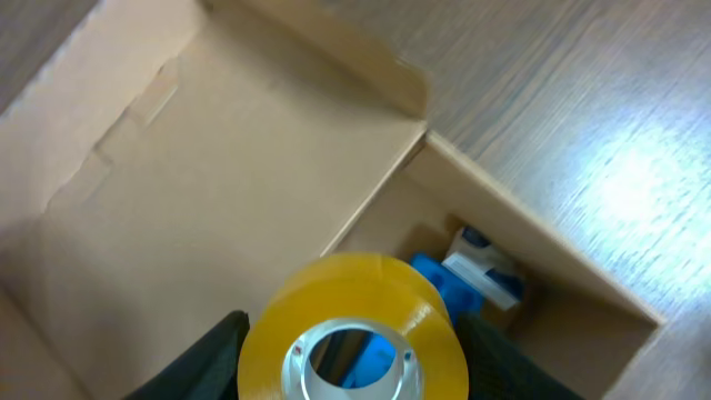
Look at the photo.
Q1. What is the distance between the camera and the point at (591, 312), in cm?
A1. 19 centimeters

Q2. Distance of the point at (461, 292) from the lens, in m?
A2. 0.24 meters

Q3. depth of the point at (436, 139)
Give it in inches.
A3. 6 inches

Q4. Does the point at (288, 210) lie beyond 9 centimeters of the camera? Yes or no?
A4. yes

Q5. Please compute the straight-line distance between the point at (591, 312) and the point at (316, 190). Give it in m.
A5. 0.16 meters

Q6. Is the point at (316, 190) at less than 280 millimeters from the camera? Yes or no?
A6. yes

